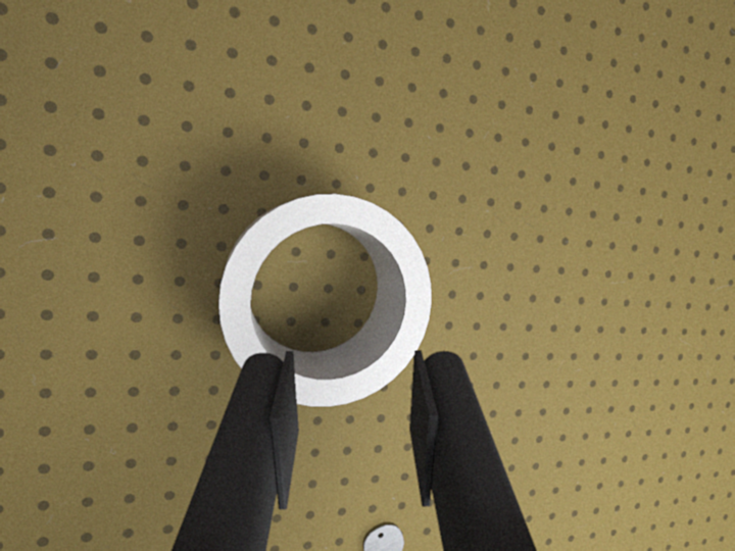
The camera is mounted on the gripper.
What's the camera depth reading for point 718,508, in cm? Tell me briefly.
37.8 cm.

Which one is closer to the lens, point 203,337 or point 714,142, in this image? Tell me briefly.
It looks like point 203,337 is nearer.

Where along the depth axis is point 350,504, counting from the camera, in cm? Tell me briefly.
Roughly 28.1 cm from the viewpoint.

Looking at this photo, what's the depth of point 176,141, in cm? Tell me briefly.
About 22.8 cm from the camera.

